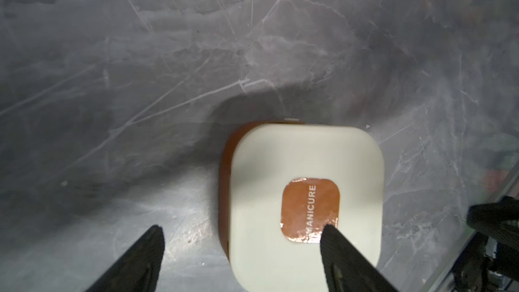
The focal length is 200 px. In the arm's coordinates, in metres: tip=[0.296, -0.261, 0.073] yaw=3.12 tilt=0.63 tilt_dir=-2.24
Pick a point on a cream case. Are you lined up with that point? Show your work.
Cream case: at (305, 173)
Spot straight below the gripper: (230, 214)
Gap right in the picture ≈ 0.042 m
Gap up in the picture ≈ 0.021 m
Picture right, in the arm's axes = (cos(yaw), sin(yaw)) = (cos(3.12), sin(3.12)) = (-1.000, 0.022)
Picture up, in the arm's axes = (-sin(yaw), cos(yaw)) = (-0.022, -1.000)
Move = gap right × picture right + gap up × picture up = 0.042 × (-1.000, 0.022) + 0.021 × (-0.022, -1.000) = (-0.042, -0.020) m
Target = tip + move = (0.296, -0.261) + (-0.042, -0.020) = (0.254, -0.281) m
Distance to move = √((-0.042)² + (-0.020)²) = 0.047 m
Lined up (within 0.02 m)? 0.047 ≥ 0.02, so no
